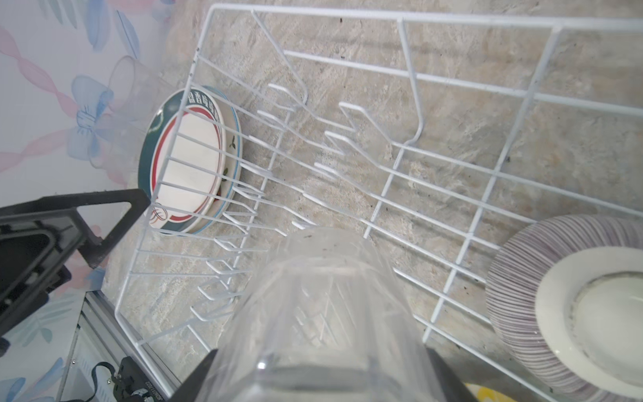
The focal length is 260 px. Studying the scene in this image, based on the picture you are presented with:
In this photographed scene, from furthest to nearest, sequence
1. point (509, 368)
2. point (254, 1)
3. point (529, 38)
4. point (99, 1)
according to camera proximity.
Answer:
point (99, 1) > point (254, 1) > point (529, 38) > point (509, 368)

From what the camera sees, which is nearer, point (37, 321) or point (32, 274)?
point (32, 274)

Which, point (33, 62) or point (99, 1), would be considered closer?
point (33, 62)

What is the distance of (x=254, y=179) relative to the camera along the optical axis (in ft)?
1.214

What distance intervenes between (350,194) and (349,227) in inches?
1.33

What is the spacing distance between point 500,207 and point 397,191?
8.9 centimetres

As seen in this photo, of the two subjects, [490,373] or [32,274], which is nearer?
[32,274]

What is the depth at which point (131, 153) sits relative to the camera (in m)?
0.578

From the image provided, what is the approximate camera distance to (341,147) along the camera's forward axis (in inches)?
12.14

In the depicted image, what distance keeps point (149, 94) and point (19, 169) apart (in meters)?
0.255

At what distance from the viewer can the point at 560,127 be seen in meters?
0.215

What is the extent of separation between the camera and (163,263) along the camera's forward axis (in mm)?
445

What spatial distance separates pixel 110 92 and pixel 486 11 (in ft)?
2.061

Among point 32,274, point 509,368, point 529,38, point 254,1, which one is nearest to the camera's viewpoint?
point 32,274

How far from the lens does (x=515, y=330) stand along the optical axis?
0.163m

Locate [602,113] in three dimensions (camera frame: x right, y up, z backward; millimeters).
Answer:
(212, 61, -204)

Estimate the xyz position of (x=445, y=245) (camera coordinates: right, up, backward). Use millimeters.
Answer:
(112, -38, -240)

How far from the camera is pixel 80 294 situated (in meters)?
0.558

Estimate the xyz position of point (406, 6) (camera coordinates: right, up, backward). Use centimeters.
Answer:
(9.1, 19.5, -29.5)

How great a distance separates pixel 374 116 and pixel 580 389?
25.3cm

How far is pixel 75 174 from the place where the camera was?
503 mm

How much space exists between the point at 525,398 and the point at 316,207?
0.242 metres

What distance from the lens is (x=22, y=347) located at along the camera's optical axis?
49.7 cm
